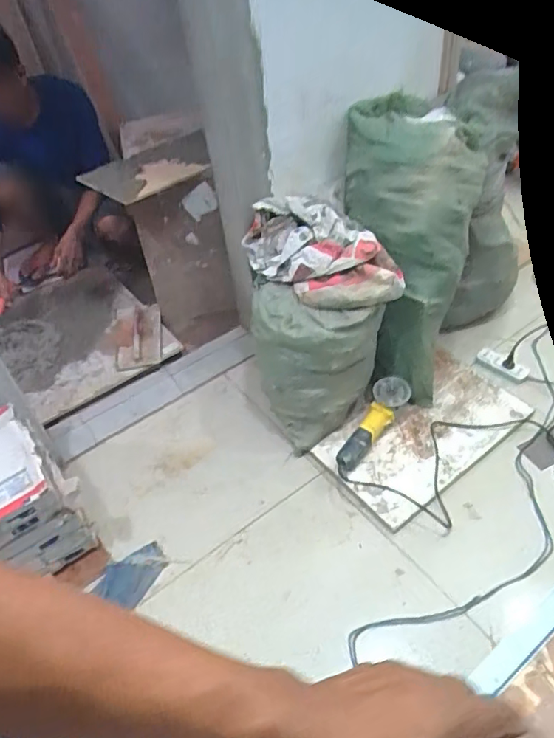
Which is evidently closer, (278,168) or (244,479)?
(278,168)

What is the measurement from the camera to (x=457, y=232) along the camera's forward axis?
131.7 cm

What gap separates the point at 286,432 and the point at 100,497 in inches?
24.32

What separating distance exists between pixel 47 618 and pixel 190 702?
0.280 feet

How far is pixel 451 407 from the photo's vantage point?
4.986ft

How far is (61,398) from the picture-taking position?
1658 mm

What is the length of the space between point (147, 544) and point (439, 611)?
0.726 metres

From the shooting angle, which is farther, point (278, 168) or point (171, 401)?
point (171, 401)

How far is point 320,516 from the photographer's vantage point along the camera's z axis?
4.499 ft

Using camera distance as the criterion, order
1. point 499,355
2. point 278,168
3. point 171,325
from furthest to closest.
point 171,325 > point 499,355 > point 278,168

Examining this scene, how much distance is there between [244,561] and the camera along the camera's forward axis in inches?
53.89

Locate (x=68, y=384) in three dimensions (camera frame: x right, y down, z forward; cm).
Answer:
(-64.8, 4.9, 168.9)

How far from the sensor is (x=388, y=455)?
1436 mm

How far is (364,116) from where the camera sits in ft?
4.604

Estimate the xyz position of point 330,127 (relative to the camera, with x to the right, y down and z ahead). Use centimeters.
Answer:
(13.5, -60.9, 136.9)

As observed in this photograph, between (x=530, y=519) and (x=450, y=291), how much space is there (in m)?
0.585

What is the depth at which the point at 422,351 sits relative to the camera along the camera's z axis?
1432 millimetres

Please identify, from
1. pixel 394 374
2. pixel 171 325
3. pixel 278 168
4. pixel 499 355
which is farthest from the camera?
pixel 171 325

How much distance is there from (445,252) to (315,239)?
1.040 ft

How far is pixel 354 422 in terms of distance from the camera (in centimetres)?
148.3

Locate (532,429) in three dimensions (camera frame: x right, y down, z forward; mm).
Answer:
(681, 162, 1447)

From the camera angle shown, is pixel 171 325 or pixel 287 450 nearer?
pixel 287 450

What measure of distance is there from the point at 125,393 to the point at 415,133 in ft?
3.608
